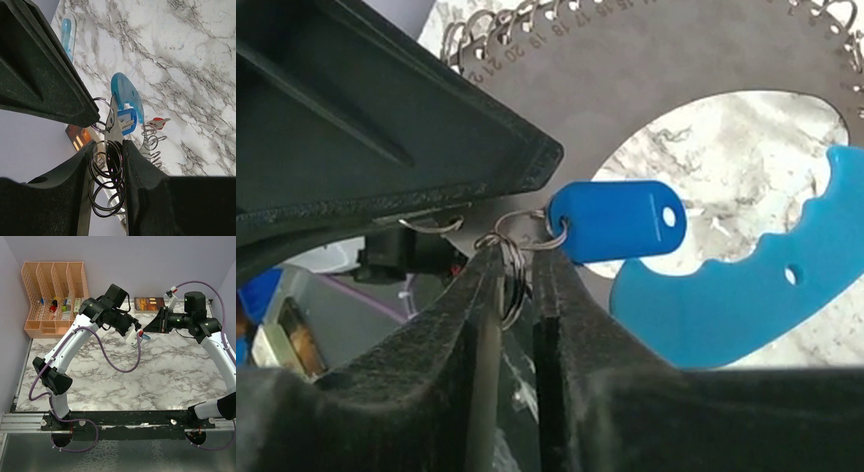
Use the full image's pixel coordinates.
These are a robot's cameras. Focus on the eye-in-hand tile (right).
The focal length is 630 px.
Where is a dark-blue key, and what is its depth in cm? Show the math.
Location: (617, 225)
Edge pixels: (549, 221), (686, 221)
Apparent span = 686 - 549 = 137 px
True span ≈ 3.8 cm
Distance from the camera = focal length · true span / apparent span = 630 · 3.8 / 137 = 17.5 cm
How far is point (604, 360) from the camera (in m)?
0.081
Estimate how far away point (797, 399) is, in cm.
3.3
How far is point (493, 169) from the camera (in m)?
0.149
